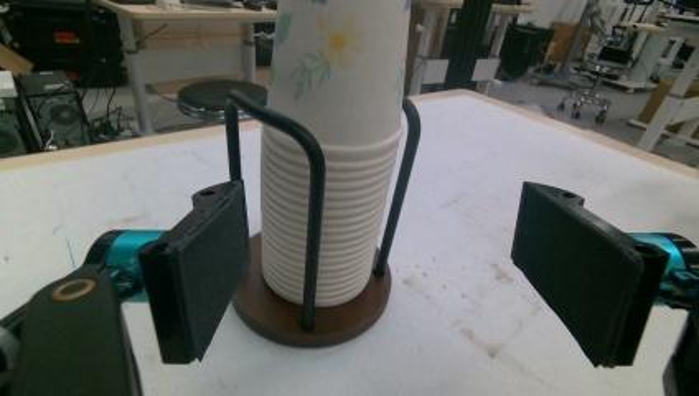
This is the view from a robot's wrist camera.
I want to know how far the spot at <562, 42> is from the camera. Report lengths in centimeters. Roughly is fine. About 446 centimeters.
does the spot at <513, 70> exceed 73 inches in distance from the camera Yes.
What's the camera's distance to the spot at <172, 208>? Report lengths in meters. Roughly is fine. Maybe 0.30 meters.
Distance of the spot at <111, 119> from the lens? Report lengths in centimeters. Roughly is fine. About 184 centimeters.
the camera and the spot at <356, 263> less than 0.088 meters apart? No.
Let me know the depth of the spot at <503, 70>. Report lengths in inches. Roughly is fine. About 153 inches.
